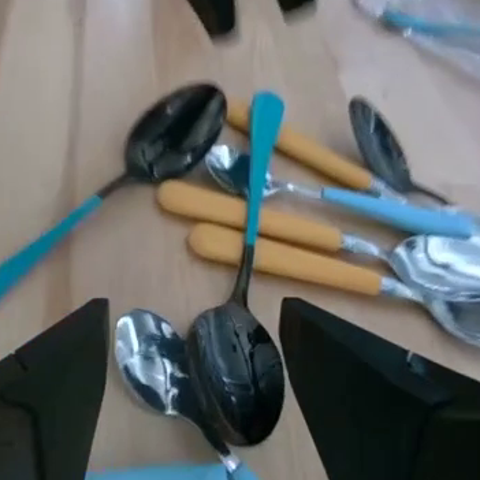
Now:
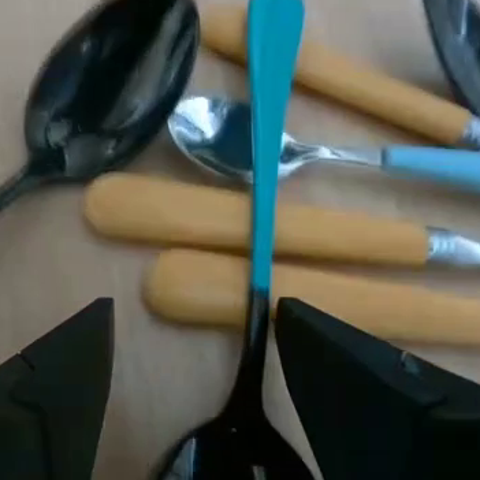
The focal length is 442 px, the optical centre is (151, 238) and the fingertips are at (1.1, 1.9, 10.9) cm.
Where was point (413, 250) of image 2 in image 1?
[333, 242]
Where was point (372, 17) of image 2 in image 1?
[321, 115]
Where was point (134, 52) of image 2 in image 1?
[194, 117]
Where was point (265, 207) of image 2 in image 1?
[254, 209]
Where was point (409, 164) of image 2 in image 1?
[336, 199]
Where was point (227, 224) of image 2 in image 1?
[233, 215]
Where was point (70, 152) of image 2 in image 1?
[152, 165]
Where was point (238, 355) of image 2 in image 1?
[235, 278]
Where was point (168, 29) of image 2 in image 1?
[212, 108]
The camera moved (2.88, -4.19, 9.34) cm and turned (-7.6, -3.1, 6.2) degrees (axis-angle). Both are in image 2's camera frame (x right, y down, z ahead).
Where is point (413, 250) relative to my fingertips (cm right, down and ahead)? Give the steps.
In image 1: (333, 242)
Lens distortion: small
Without the rotation = (333, 242) rotated by (7.6, 3.1, -6.2) degrees = (360, 161)
Disparity in y = 161 − 250 = -89 px
Pixels from centre = 161 − 238 = -77 px
Depth = (focal length × move down − pixels from centre × move ahead) ÷ disparity = (442 × (-4.19) − (-77) × 9.34) ÷ (-89) = (-1851.98 − (-719.18)) ÷ (-89) = -1132.8 ÷ (-89) = 12.7 cm
Right of the camera = (x − centre x) × depth ÷ focal length = (413 − 151) × 12.7 ÷ 442 = 7.5 cm
Down from the camera = (y − centre y) × depth ÷ focal length = (250 − 238) × 12.7 ÷ 442 = 0.3 cm
Offset = (right, down, depth) − fingertips = (7.5, 0.3, 12.7) − (1.1, 1.9, 10.9) = (6.4, -1.6, 1.8) cm
Between the fingers? no
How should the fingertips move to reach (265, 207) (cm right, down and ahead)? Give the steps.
In image 1: (254, 209)
Lens distortion: small
Without the rotation = (254, 209) rotated by (7.6, 3.1, -6.2) degrees = (275, 136)
Disparity in y = 136 − 207 = -71 px
Pixels from centre = 136 − 238 = -102 px
Depth = (focal length × move down − pixels from centre × move ahead) ÷ disparity = (442 × (-4.19) − (-102) × 9.34) ÷ (-71) = (-1851.98 − (-952.68)) ÷ (-71) = -899.3 ÷ (-71) = 12.7 cm
Right of the camera = (x − centre x) × depth ÷ focal length = (265 − 151) × 12.7 ÷ 442 = 3.3 cm
Down from the camera = (y − centre y) × depth ÷ focal length = (207 − 238) × 12.7 ÷ 442 = -0.9 cm
Offset = (right, down, depth) − fingertips = (3.3, -0.9, 12.7) − (1.1, 1.9, 10.9) = (2.2, -2.8, 1.8) cm
Between the fingers? no
